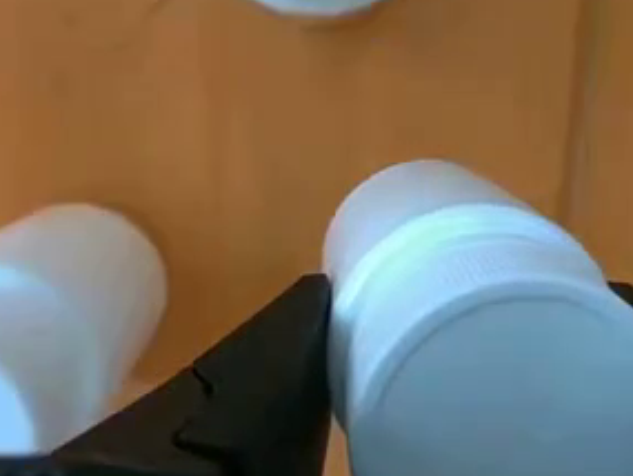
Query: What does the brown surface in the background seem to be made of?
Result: Wood
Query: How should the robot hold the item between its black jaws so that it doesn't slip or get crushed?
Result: Grip its sides firmly but gently
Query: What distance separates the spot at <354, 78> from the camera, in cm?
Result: 16.7
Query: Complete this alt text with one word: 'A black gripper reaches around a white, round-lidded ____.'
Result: bottle
